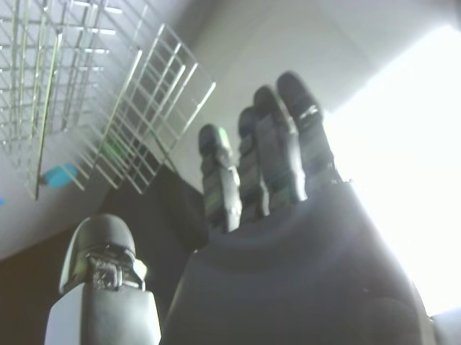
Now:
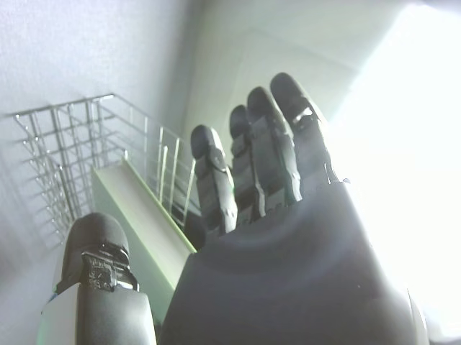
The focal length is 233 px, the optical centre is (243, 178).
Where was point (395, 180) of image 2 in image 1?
[365, 182]
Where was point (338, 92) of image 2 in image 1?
[351, 83]
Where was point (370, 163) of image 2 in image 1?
[351, 160]
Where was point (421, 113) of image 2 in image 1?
[411, 130]
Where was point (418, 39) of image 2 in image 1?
[438, 61]
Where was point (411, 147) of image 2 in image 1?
[391, 157]
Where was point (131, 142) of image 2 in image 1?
[124, 51]
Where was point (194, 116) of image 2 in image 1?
[199, 51]
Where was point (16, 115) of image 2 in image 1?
out of view
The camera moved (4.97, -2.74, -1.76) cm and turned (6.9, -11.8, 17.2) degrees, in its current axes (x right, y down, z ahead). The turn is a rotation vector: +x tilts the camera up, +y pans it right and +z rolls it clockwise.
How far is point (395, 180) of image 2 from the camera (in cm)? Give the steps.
In image 1: (365, 182)
Lens distortion: small
With the camera's turn undone = (365, 182) rotated by (-6.9, 11.8, -17.2) degrees = (433, 163)
Parallax in x = 433 - 395 = 38 px
Pixels from centre = 433 - 243 = 190 px
Depth = (focal length * move right - pixels from centre * move ahead) / parallax = (233 * 4.97 - 190 * (-1.76)) / 38 = (1158.01 - (-334.4)) / 38 = 1492.41 / 38 = 39.3 cm
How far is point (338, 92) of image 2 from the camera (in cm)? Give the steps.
In image 1: (351, 83)
Lens distortion: small
With the camera's turn undone = (351, 83) rotated by (-6.9, 11.8, -17.2) degrees = (375, 70)
Parallax in x = 375 - 338 = 37 px
Pixels from centre = 375 - 243 = 132 px
Depth = (focal length * move right - pixels from centre * move ahead) / parallax = (233 * 4.97 - 132 * (-1.76)) / 37 = (1158.01 - (-232.32)) / 37 = 1390.33 / 37 = 37.6 cm
